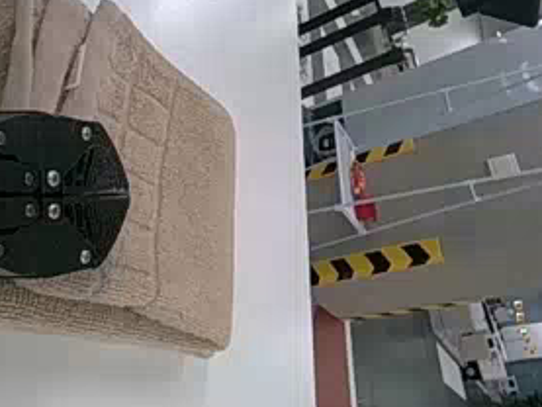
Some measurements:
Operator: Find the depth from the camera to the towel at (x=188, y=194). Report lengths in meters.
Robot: 0.273 meters.
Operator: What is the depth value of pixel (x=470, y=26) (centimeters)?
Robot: 900.6 centimeters.
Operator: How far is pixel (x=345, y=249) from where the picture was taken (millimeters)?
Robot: 2219 millimeters.
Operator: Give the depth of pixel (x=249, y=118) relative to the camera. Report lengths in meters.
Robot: 0.484 meters.
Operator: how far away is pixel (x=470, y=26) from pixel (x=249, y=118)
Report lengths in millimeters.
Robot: 10257 millimeters.
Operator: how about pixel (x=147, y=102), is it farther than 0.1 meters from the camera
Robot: Yep.
